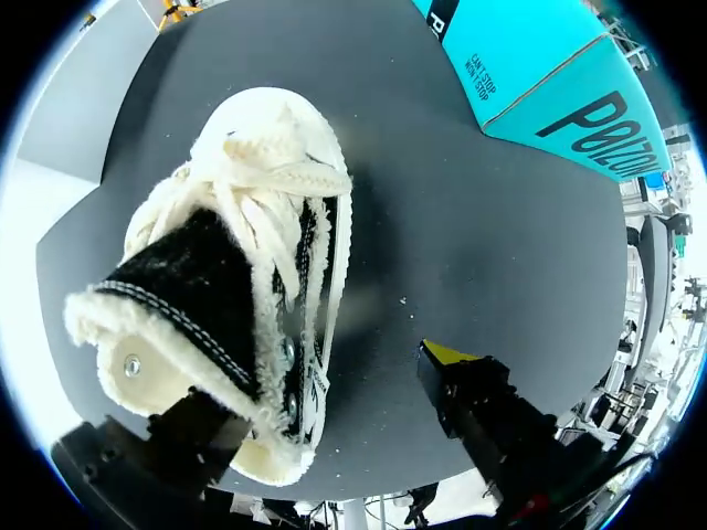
<question>Is point column 296, row 175 at less than 0.1 m from the camera? (yes/no)</question>
<answer>Yes.</answer>
<question>Depth to point column 505, row 169, please. (Unit: m) Just the number.</question>
<answer>0.159</answer>
<question>Find the depth of point column 337, row 410. (Unit: m) Just the number.</question>
<answer>0.151</answer>
<question>Is point column 337, row 130 less than 0.2 m from the camera? (yes/no)</question>
<answer>Yes.</answer>
